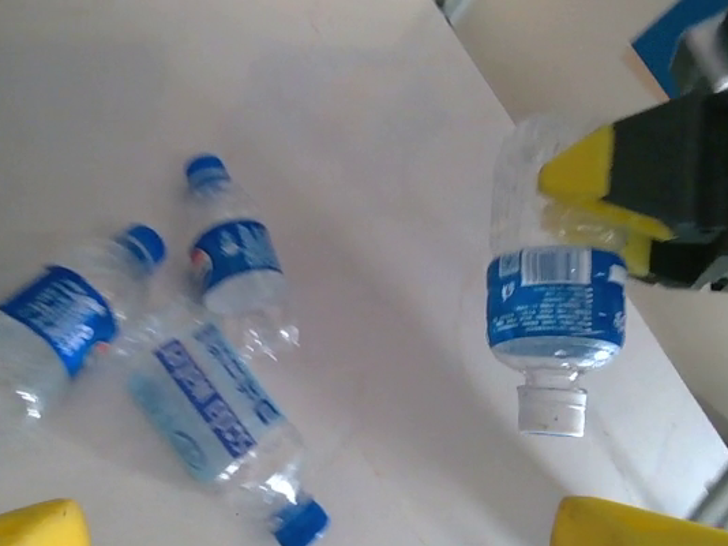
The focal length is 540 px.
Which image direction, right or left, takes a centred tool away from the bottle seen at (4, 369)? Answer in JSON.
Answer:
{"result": "right"}
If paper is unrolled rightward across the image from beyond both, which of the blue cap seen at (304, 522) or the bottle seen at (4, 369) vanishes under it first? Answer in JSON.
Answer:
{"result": "the bottle"}
